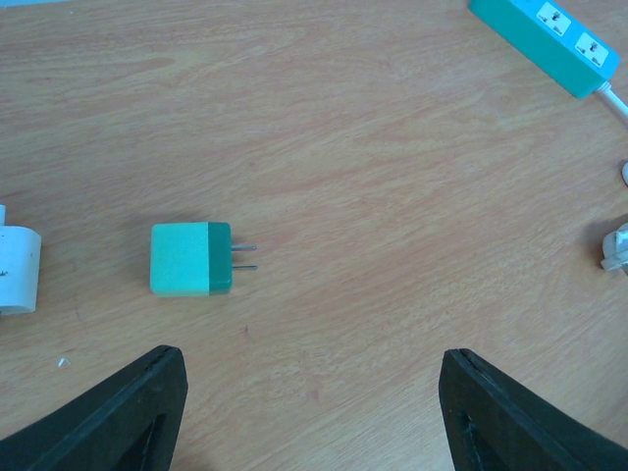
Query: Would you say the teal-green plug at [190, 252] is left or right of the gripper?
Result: Left, I think.
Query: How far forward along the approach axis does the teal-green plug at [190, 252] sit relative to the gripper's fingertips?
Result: About 11.9 centimetres along the axis.
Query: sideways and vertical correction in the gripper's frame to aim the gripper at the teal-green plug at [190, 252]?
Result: Move 7.1 centimetres left and 3.3 centimetres down.
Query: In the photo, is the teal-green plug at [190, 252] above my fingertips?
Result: Yes.
